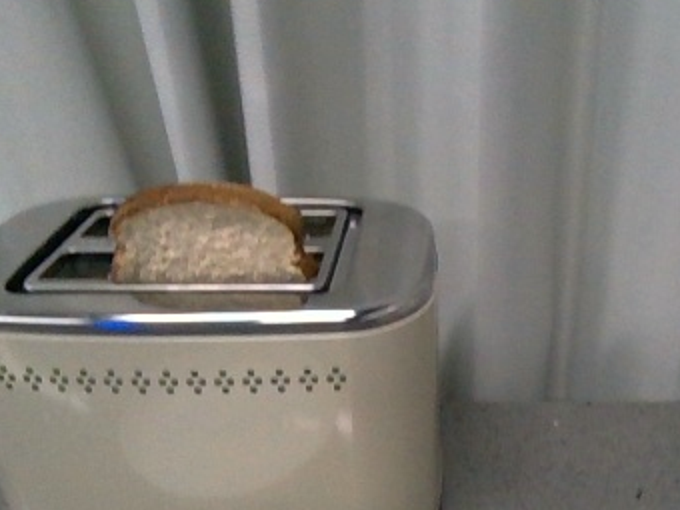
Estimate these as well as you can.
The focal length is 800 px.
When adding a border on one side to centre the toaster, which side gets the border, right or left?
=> left
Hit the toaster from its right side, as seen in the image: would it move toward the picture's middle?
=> no
